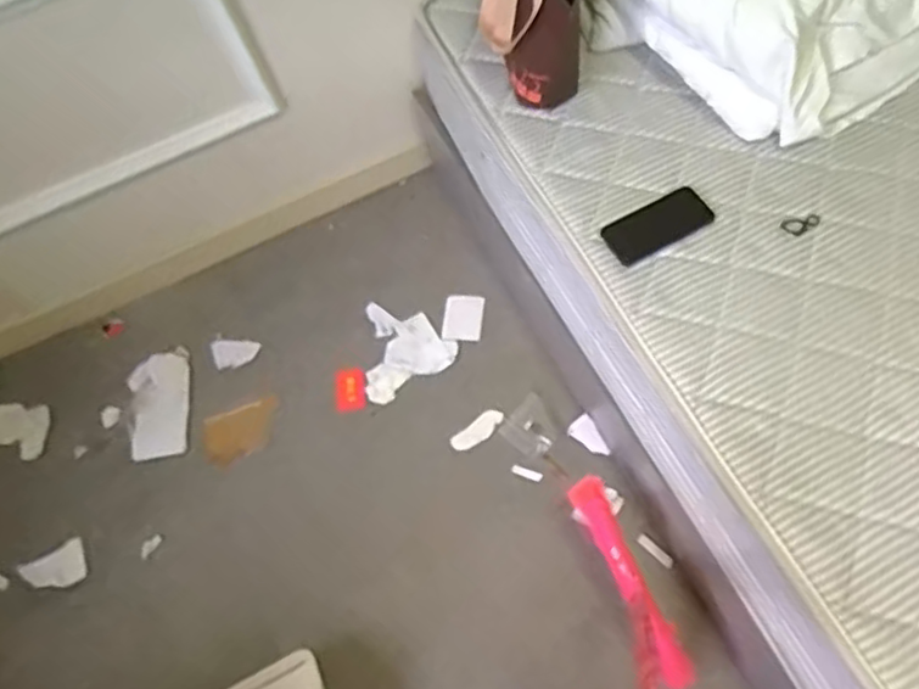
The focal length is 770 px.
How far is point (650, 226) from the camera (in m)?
1.141
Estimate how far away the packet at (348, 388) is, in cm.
150.9
